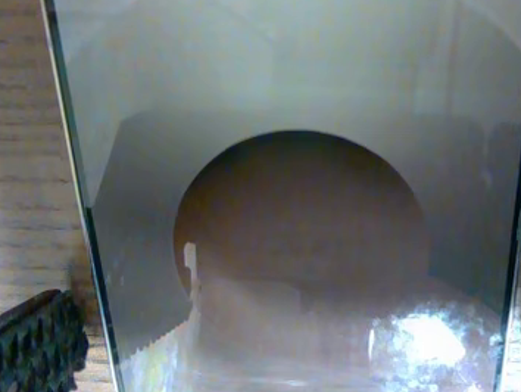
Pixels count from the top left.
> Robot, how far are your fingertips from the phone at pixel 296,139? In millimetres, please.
~39 mm.
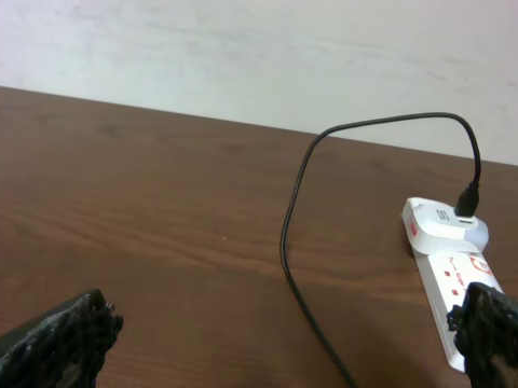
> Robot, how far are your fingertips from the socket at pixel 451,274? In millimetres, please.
~274 mm.
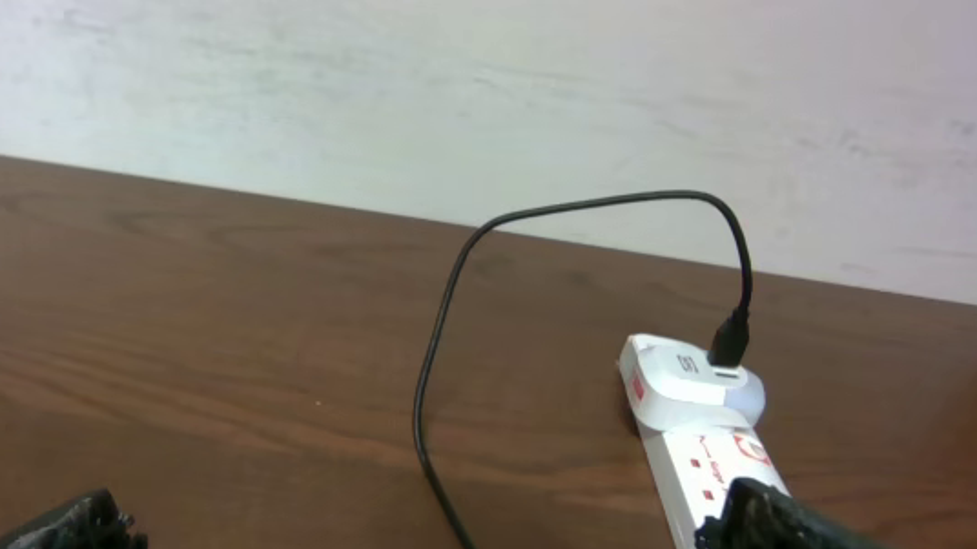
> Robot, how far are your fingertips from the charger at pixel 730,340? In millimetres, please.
~312 mm.
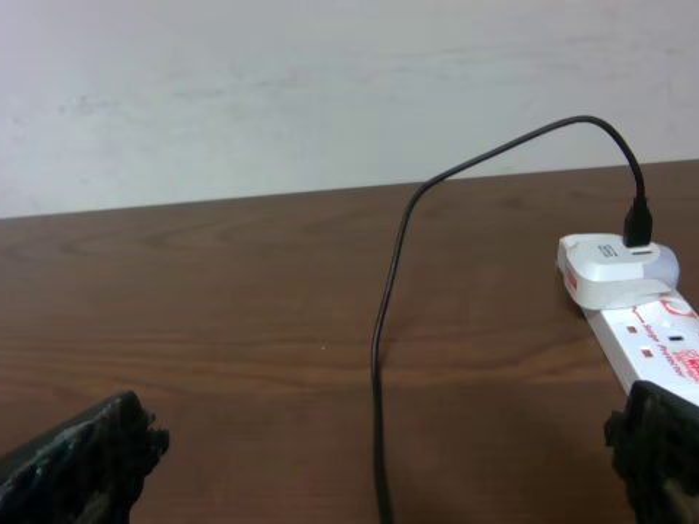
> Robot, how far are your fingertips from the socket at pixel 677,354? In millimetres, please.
~265 mm.
